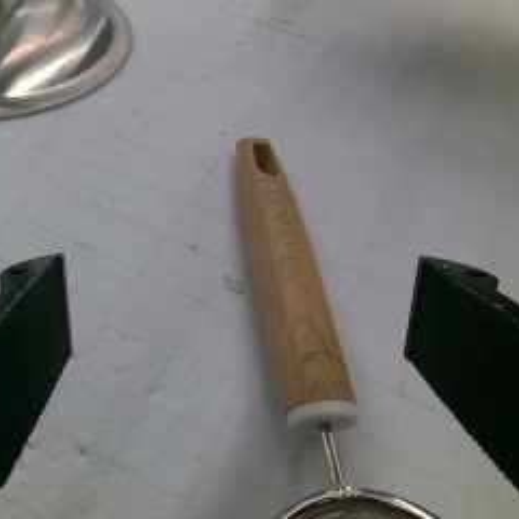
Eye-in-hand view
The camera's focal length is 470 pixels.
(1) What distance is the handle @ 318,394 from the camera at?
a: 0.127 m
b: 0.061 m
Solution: a
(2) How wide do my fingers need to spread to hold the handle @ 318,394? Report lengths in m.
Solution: 0.020 m.
